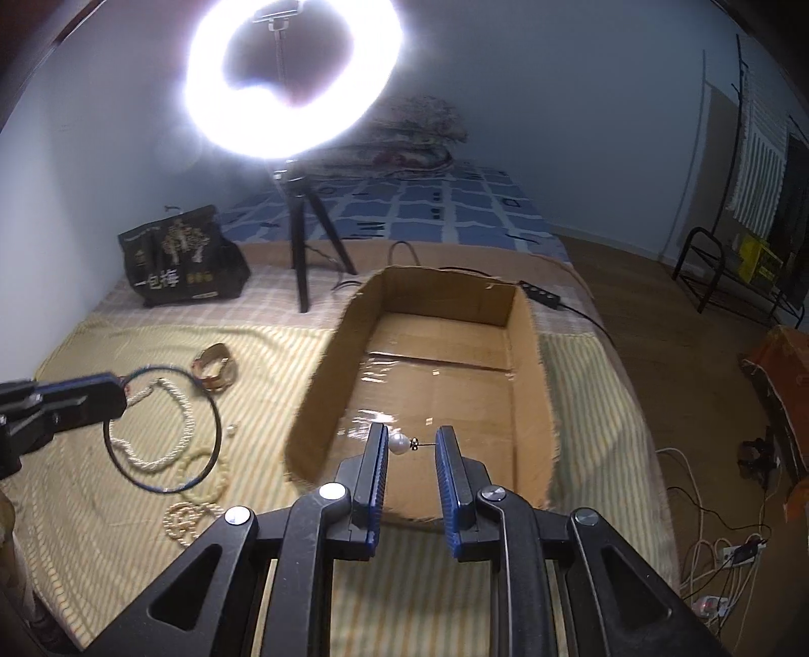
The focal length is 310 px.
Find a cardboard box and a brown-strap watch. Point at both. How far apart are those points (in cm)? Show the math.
Cardboard box: pixel (425, 349), depth ≈ 33.3 cm
Brown-strap watch: pixel (217, 382), depth ≈ 29.0 cm
Difference across the image ≈ 22.6 cm
Depth difference = 33.3 - 29.0 = 4.3 cm
Straight-line distance = sqrt(difference across the image^2 + depth difference^2) = sqrt(22.6^2 + 4.3^2) = 23.0 cm
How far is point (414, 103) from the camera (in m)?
0.795
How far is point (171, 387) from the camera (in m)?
0.292
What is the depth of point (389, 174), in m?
0.995
